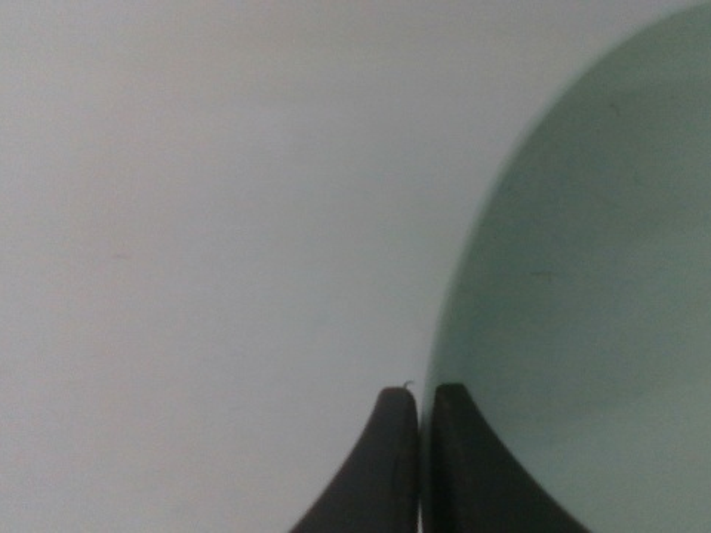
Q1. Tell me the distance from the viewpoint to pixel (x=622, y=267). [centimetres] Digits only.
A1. 14.8

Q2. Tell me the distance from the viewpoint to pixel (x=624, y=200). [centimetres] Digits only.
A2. 14.8

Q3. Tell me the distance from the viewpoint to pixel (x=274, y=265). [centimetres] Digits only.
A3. 24.8

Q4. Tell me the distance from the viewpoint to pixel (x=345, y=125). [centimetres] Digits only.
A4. 26.2

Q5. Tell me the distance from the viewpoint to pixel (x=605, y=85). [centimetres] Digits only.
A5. 14.7

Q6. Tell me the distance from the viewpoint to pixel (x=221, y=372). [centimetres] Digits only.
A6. 23.8

